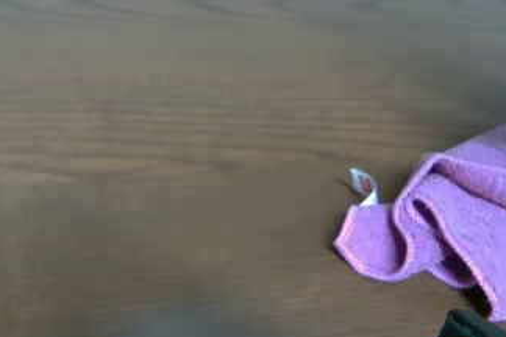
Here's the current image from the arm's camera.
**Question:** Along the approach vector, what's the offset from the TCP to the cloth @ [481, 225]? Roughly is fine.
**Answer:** 0.19 meters

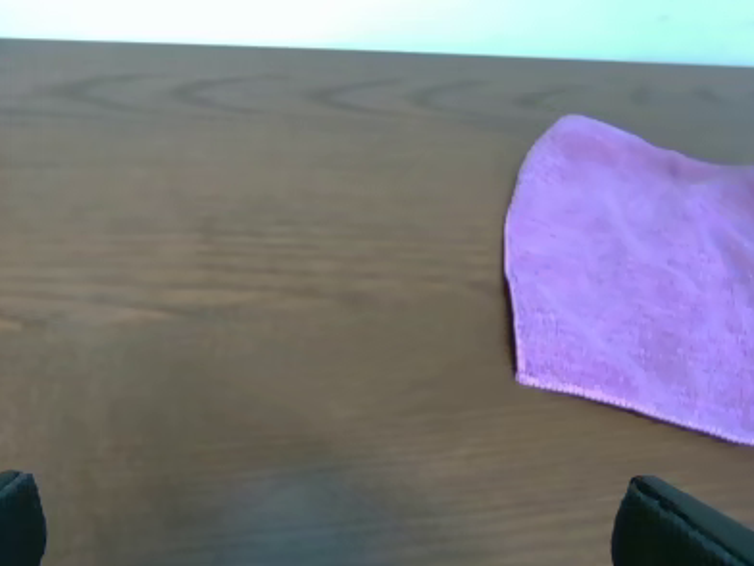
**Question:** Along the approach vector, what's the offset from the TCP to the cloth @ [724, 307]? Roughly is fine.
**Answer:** 0.27 meters

